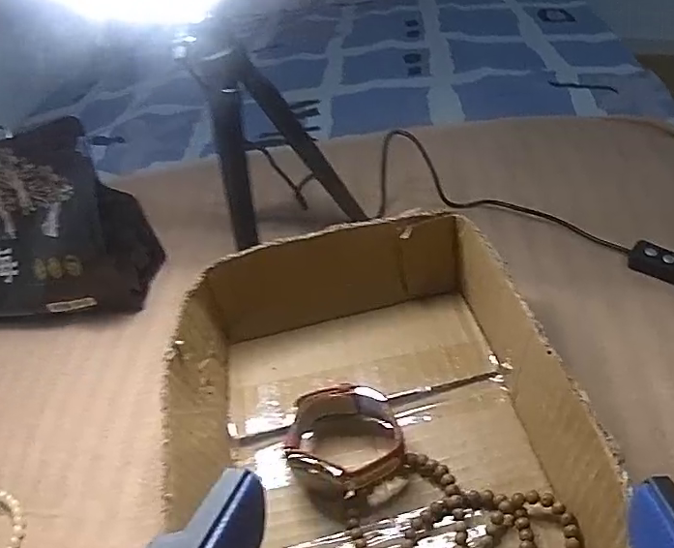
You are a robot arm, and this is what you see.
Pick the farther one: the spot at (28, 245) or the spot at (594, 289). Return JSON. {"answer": "spot at (28, 245)"}
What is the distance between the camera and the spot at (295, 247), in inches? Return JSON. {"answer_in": 13.9}
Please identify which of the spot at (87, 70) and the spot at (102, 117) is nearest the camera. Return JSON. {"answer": "spot at (102, 117)"}
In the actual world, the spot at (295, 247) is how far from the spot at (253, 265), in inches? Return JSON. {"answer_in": 1.1}
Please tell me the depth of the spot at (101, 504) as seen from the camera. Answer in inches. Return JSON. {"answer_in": 12.2}
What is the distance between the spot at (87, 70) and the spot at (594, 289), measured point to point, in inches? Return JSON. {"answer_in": 42.9}
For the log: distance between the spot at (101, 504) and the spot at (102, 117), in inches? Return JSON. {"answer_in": 26.2}
